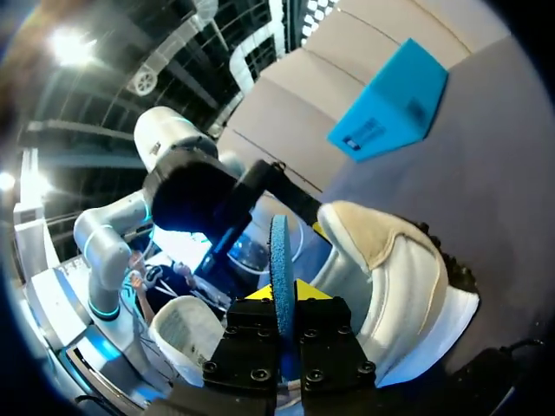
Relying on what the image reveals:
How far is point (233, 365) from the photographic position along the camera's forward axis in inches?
1.82

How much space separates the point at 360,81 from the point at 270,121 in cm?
119.5

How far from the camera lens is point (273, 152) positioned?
1.789 metres

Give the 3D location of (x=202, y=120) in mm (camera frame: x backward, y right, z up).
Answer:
(-4422, -2558, 2714)

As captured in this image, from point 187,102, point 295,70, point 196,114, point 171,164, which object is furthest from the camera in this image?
point 196,114

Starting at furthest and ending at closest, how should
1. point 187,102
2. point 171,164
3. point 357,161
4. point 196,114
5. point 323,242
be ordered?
point 196,114, point 187,102, point 357,161, point 323,242, point 171,164

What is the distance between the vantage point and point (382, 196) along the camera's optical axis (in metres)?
0.299

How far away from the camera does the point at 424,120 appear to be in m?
0.244

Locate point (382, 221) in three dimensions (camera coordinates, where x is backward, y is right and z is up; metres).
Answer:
(-0.076, 0.043, -0.004)

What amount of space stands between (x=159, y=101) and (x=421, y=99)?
497.5 cm

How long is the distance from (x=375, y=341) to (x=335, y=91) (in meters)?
2.072

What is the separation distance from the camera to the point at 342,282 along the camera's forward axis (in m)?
0.121

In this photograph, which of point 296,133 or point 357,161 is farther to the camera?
point 296,133

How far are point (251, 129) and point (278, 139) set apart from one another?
31.3 centimetres

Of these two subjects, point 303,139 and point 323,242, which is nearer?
point 323,242

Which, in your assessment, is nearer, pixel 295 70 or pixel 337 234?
pixel 337 234

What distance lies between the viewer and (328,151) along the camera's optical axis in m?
1.695

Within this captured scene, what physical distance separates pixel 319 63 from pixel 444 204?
2.259m

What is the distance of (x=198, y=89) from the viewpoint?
3.515m

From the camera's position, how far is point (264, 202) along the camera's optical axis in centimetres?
193.4

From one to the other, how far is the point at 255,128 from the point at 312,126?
23.22 inches

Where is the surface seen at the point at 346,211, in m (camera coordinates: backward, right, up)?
(-0.081, 0.026, 0.001)

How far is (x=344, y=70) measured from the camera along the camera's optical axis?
1601 mm
